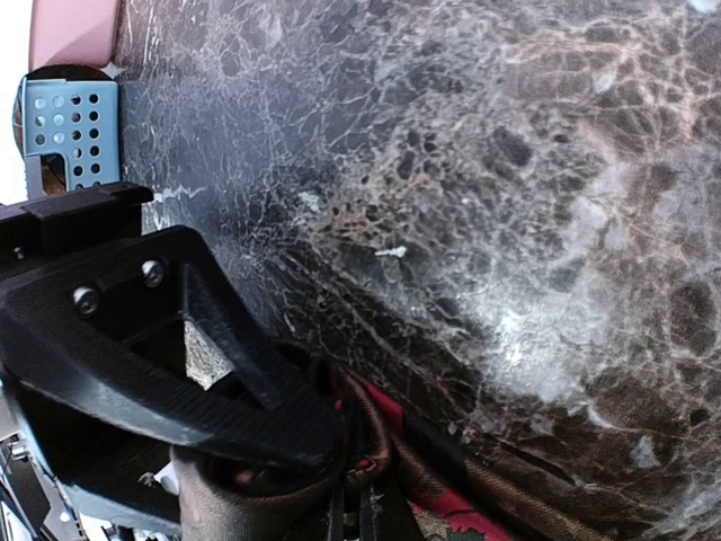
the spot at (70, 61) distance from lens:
24 cm
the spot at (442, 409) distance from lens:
8 cm
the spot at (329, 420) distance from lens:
8 cm
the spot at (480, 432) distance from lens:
7 cm
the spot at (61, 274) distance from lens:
7 cm
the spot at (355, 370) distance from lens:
10 cm
